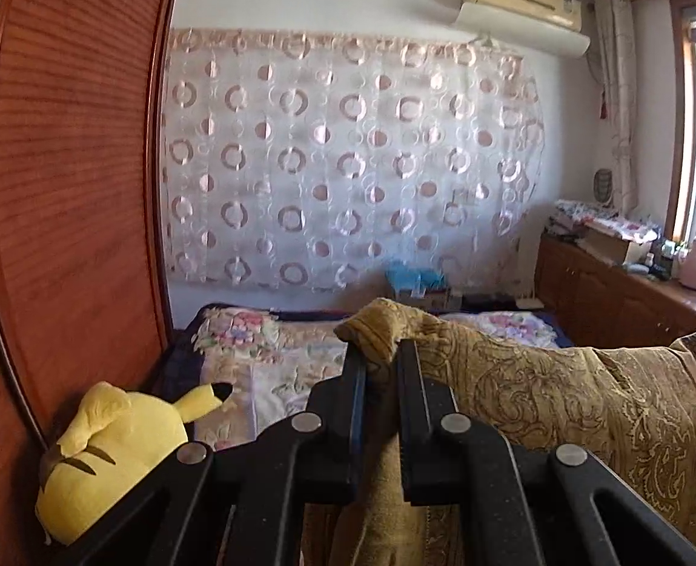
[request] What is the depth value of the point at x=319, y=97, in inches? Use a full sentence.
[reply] Seen from the camera, the point at x=319, y=97 lies at a depth of 69.9 inches.
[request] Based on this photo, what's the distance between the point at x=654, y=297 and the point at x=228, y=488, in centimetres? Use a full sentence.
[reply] Taking depth into account, the point at x=654, y=297 and the point at x=228, y=488 are 184.9 centimetres apart.
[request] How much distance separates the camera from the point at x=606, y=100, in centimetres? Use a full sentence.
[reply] The camera sees the point at x=606, y=100 at a depth of 169.3 centimetres.
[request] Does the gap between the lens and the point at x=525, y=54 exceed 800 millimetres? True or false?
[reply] true
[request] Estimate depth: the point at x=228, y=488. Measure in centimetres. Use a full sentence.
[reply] In this image, the depth of the point at x=228, y=488 is roughly 6.9 centimetres.
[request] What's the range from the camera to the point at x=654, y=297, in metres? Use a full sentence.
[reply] The distance between the lens and the point at x=654, y=297 is 1.272 metres.
